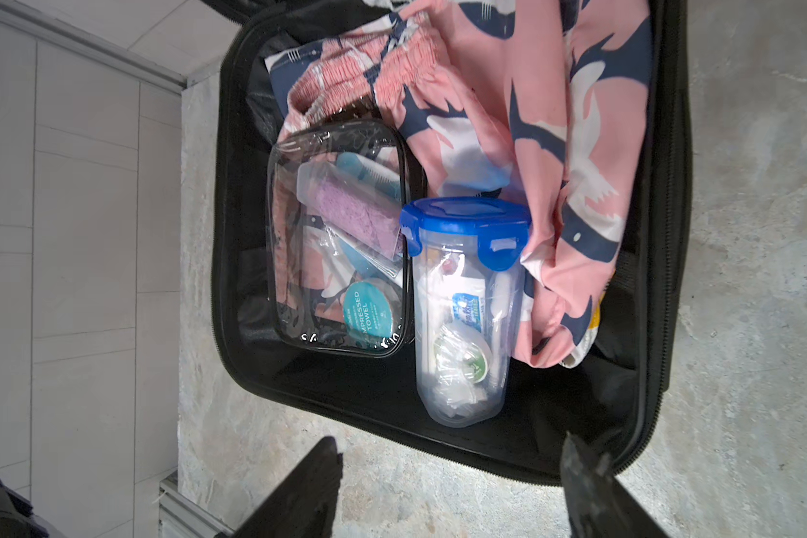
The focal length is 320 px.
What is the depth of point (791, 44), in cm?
21.4
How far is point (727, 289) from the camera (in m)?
0.23
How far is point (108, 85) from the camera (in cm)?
59.3
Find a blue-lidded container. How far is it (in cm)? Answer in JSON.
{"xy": [464, 234], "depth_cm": 18.6}
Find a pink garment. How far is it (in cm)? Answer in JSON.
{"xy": [506, 79], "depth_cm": 19.9}
